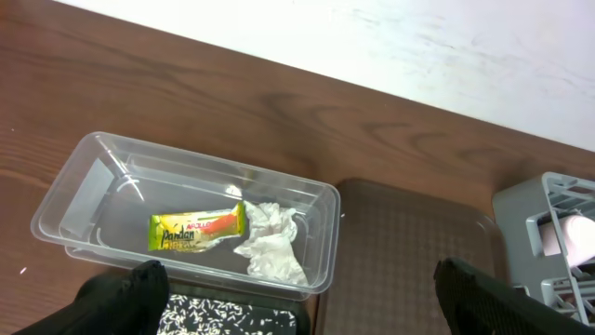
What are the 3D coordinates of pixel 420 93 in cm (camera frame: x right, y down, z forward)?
(25.0, -15.3, 61.8)

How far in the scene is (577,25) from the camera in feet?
1.49

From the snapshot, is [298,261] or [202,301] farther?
[298,261]

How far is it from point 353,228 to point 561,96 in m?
0.48

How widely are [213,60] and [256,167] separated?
31.5 centimetres

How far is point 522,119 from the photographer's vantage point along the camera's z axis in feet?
2.07

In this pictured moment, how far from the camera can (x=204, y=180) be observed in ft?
1.47

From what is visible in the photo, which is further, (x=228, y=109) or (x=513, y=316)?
(x=228, y=109)

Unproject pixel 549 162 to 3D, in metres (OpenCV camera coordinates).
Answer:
(0.534, -0.012, 0.635)

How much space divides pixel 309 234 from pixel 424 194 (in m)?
0.23

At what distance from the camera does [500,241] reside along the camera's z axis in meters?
0.51

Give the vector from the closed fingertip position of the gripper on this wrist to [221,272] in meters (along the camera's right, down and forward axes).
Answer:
(-0.081, 0.077, 0.224)

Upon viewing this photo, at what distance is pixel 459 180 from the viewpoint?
566 millimetres

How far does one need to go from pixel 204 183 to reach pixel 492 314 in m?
0.42

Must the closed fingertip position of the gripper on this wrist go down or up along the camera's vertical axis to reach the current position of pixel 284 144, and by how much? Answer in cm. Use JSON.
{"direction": "up", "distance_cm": 7.4}

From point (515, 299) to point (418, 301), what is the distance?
0.44 meters

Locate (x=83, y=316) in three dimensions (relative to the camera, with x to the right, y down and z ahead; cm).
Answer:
(-4.4, 3.0, 6.1)

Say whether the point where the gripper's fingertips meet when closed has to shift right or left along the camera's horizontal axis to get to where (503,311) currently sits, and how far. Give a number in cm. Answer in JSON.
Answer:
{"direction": "right", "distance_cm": 4.6}

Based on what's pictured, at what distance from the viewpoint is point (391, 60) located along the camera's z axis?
564 mm

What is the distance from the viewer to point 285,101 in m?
0.57

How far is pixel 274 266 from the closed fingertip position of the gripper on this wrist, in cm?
31.8

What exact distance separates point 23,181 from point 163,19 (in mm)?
364

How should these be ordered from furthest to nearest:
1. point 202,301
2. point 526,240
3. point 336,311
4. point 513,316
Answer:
point 526,240
point 336,311
point 202,301
point 513,316

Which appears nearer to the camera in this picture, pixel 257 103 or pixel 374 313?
pixel 374 313

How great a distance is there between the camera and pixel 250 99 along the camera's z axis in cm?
56.0

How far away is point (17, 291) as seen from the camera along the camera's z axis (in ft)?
1.18

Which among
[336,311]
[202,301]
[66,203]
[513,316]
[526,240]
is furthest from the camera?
[526,240]
